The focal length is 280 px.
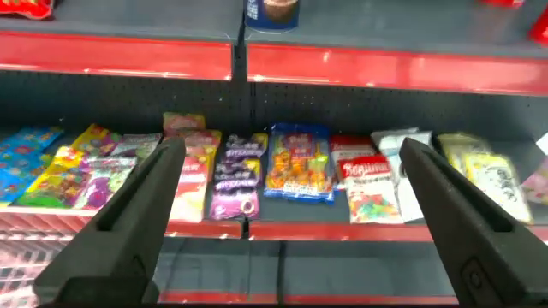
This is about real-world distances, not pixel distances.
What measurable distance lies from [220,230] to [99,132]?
444 millimetres

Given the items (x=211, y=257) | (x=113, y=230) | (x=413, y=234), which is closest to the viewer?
(x=113, y=230)

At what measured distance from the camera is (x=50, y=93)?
27.54 inches

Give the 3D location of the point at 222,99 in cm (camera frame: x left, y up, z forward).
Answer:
(14.0, 15.7, 72.2)

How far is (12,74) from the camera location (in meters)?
0.664

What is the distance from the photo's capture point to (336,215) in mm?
637

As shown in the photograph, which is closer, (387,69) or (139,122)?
(387,69)

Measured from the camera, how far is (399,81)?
0.327 m

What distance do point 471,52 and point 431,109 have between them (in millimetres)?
498

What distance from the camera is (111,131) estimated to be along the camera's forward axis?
0.787m

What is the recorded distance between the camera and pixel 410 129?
801 mm

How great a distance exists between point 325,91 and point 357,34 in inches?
15.19

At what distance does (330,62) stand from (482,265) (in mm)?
275

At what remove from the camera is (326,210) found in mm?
643

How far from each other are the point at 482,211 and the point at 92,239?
114mm

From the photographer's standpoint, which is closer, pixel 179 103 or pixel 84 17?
pixel 84 17

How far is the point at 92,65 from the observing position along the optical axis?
12.36 inches

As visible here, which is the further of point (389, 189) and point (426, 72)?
point (389, 189)

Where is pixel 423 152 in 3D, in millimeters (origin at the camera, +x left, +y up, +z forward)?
(-60, 3, 114)

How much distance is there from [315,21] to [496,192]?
0.653 m

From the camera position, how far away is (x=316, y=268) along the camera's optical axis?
960 millimetres

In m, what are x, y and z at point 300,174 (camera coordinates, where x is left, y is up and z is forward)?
(-0.057, -0.036, 0.666)

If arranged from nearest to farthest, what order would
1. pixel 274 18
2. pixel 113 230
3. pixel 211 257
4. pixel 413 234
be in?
pixel 113 230, pixel 274 18, pixel 413 234, pixel 211 257
